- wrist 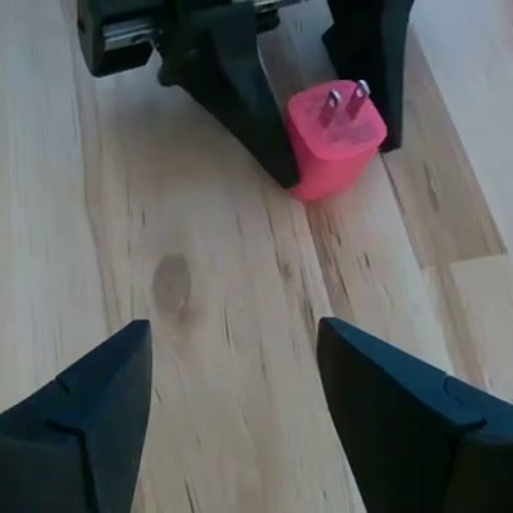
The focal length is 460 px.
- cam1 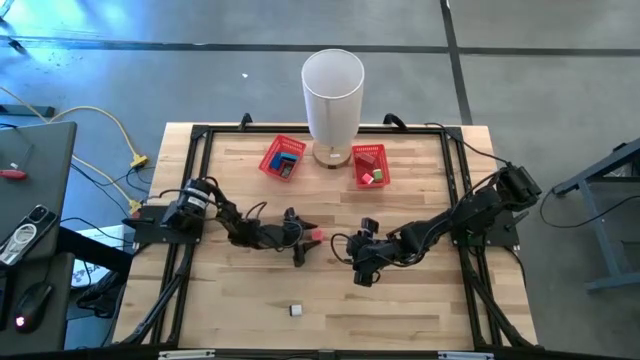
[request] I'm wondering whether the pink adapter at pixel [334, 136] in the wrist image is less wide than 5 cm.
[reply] Yes.
